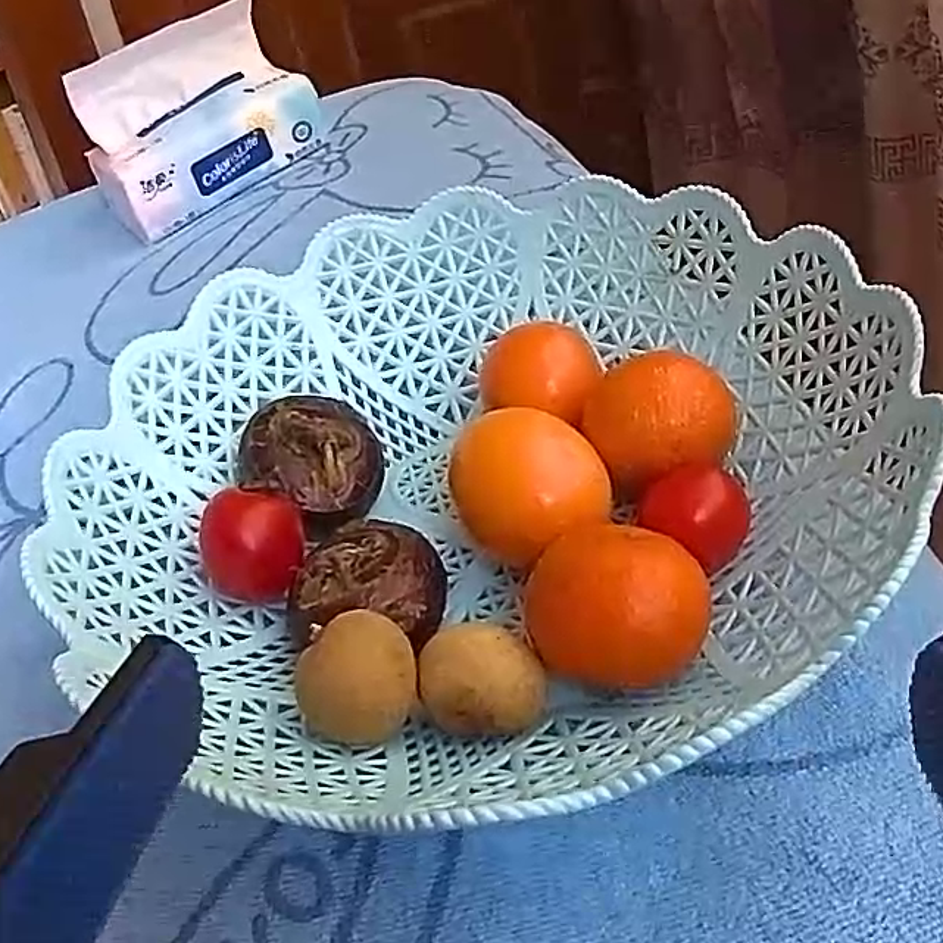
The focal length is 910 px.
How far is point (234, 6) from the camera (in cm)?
46.9
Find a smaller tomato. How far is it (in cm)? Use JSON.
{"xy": [700, 508], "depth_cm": 20.4}
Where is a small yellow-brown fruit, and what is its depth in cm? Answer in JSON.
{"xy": [356, 680], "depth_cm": 17.1}
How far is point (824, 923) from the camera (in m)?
0.13
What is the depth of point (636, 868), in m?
0.15
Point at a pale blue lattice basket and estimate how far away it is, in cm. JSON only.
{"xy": [390, 315], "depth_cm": 28.4}
